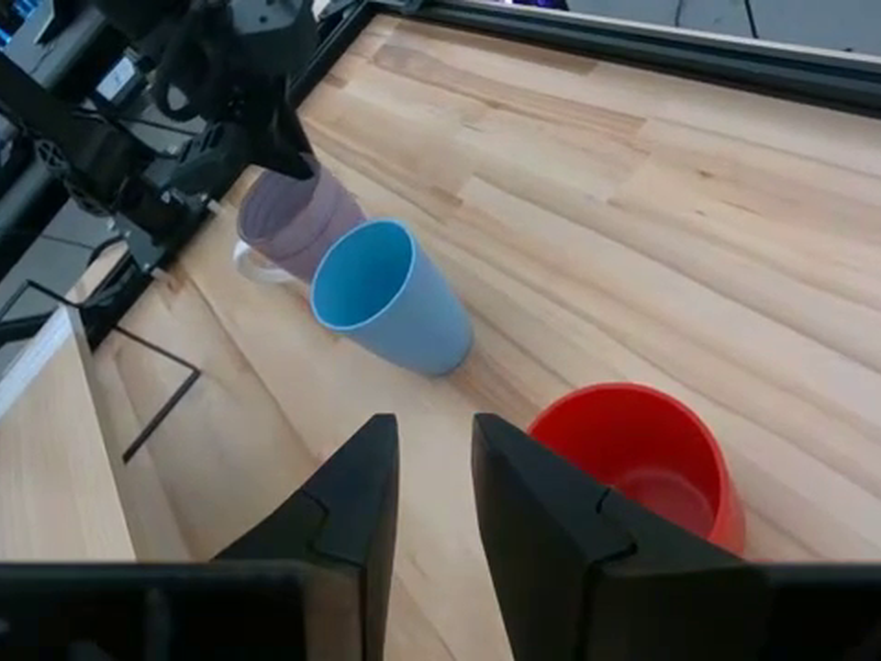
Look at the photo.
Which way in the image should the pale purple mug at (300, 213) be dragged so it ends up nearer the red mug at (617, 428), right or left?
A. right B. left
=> A.
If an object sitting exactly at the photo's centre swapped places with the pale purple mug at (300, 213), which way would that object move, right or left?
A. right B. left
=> B.
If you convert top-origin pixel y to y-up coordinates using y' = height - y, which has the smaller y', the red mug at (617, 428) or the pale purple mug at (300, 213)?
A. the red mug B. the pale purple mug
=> A.
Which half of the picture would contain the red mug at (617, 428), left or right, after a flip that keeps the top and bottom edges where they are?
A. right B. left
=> B.
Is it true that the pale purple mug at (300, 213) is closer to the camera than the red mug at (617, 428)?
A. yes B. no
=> B.
